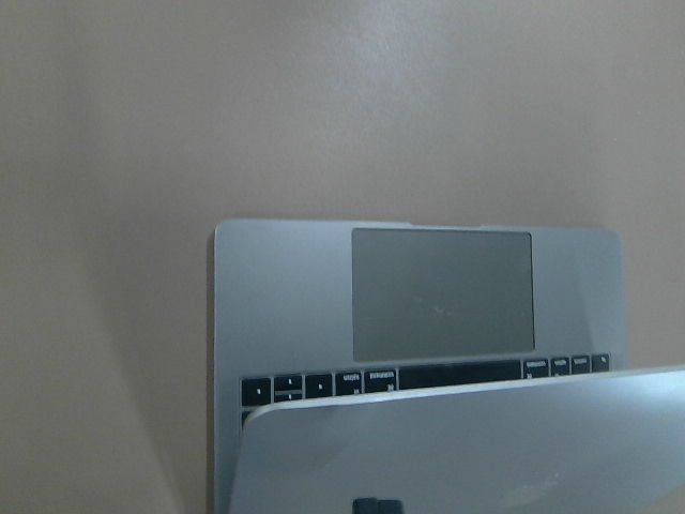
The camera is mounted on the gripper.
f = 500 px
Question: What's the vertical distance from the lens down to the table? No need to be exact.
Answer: 31 cm

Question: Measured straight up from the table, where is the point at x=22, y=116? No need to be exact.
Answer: 0 cm

